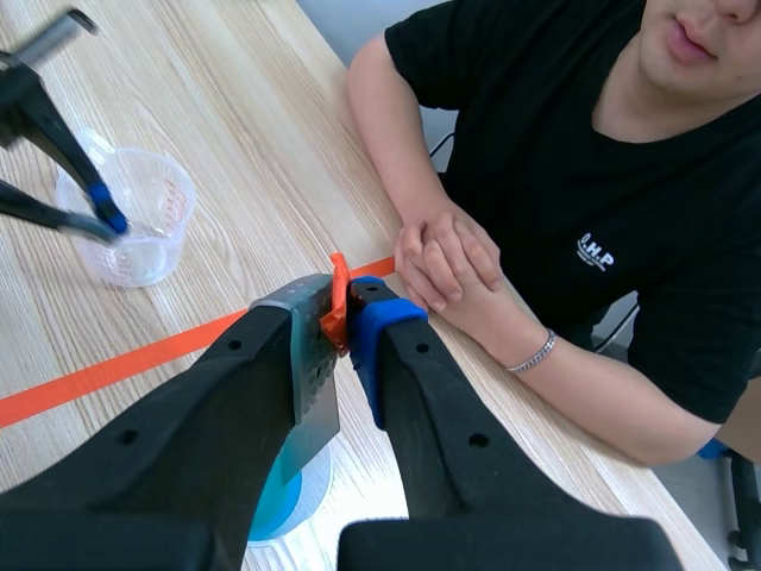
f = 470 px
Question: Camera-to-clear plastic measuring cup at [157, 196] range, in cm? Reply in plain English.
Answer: 40.3 centimeters.

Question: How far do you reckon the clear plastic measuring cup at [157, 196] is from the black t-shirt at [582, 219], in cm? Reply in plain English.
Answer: The distance is about 46.0 centimeters.

